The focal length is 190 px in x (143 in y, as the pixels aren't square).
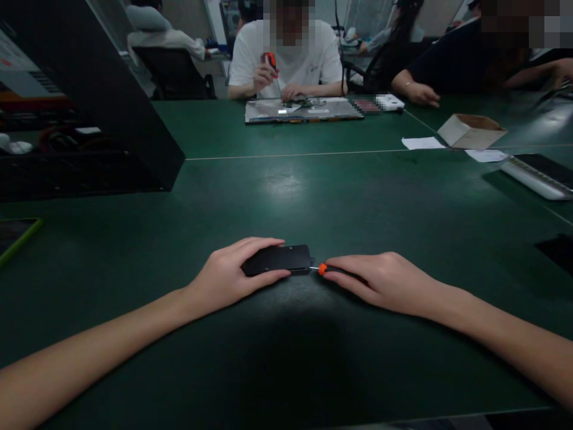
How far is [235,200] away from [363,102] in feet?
2.76

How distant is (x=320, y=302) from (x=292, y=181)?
1.058 ft

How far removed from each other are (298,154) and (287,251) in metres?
0.38

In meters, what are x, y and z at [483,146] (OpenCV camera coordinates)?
(0.569, -0.262, 0.538)

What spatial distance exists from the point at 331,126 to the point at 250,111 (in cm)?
32.1

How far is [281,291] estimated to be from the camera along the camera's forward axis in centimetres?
25.9

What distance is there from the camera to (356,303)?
247 mm

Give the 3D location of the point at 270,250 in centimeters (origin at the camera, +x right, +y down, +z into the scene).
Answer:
(-2.3, 6.6, 25.7)

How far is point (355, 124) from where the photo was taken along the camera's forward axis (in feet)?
2.10

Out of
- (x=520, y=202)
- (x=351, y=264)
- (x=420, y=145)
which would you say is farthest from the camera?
(x=420, y=145)

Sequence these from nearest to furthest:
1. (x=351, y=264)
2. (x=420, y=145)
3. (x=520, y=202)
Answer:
1. (x=351, y=264)
2. (x=520, y=202)
3. (x=420, y=145)

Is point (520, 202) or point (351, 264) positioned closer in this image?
point (351, 264)

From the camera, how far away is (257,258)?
253 millimetres

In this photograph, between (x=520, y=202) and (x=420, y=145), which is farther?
(x=420, y=145)

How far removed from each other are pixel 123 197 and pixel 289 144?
0.45 meters

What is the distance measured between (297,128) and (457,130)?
0.46 meters

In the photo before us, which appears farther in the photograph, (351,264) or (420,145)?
(420,145)

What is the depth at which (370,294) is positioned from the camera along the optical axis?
21.3cm

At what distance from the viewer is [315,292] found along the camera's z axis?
0.853 feet

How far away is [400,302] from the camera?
20.2 centimetres

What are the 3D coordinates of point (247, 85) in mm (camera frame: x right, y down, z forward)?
(-163, -716, 782)

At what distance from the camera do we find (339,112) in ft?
2.32

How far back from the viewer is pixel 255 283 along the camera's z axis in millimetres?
229
